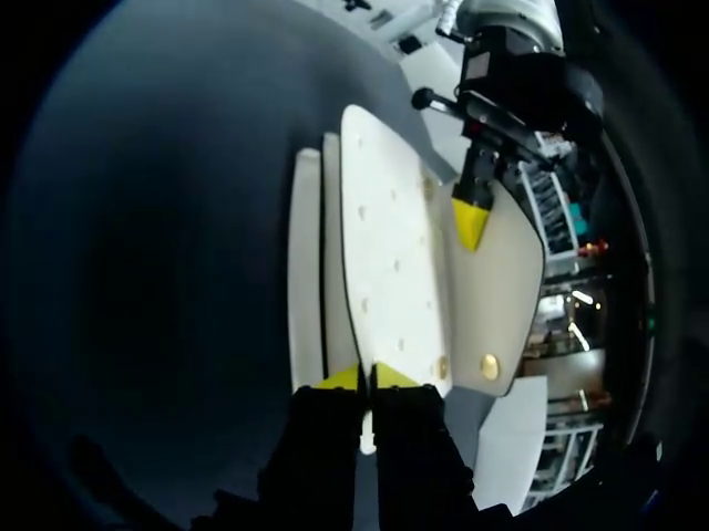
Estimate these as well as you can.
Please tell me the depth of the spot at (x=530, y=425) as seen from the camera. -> roughly 31.6 centimeters
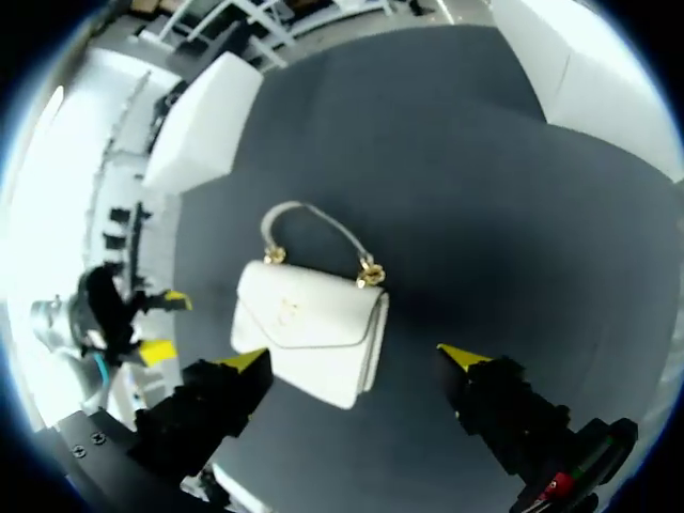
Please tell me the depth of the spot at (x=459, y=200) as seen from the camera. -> roughly 22.7 centimeters
